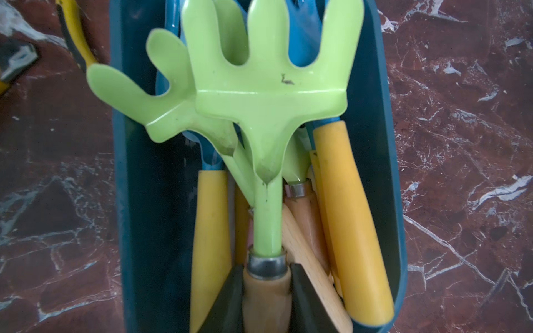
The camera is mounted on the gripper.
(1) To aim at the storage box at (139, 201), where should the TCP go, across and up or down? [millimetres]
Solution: left: 69 mm, then up: 26 mm
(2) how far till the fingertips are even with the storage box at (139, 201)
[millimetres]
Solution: about 21 mm
